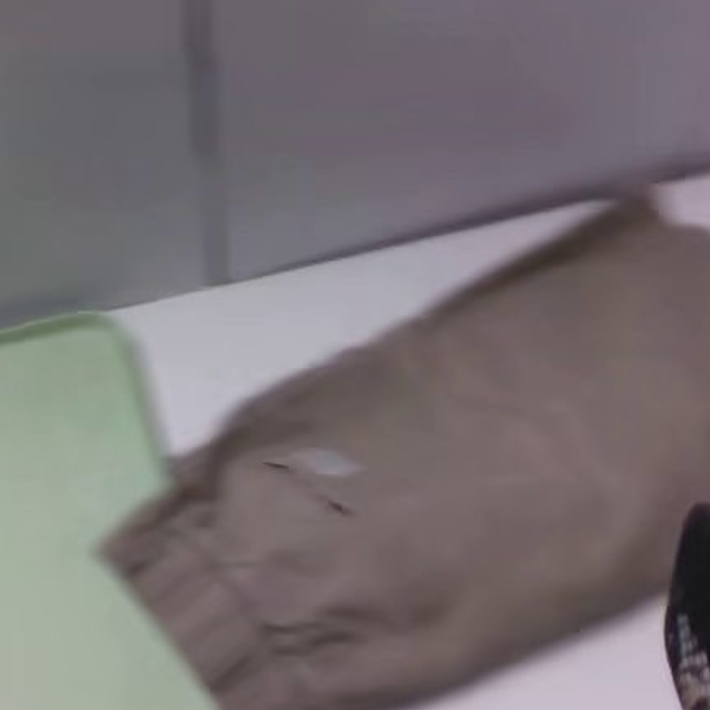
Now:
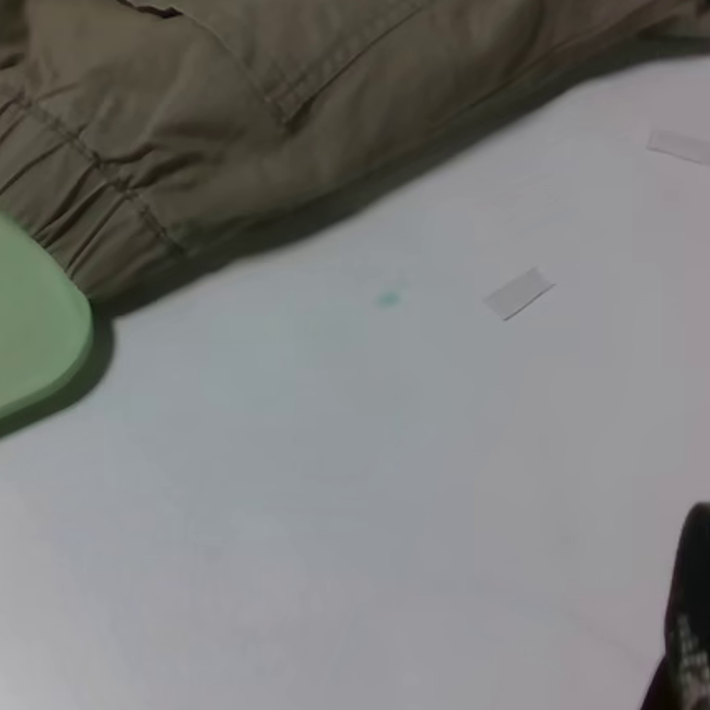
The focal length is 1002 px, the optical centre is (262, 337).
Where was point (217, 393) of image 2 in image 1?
out of view
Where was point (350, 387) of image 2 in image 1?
out of view
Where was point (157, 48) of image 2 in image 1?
[325, 538]
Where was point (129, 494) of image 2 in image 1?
out of view
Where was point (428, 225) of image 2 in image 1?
out of view
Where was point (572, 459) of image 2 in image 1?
out of view
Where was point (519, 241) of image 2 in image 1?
out of view
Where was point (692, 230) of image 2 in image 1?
out of view
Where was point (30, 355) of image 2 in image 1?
out of view
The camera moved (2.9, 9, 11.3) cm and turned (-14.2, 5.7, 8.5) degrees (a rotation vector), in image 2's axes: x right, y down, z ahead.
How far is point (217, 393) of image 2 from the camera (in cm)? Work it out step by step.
In image 1: out of view, so can't triangulate
Depth by eye ≈ 39.3 cm
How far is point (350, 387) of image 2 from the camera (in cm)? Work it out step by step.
In image 1: out of view, so can't triangulate
Depth by eye ≈ 39.1 cm
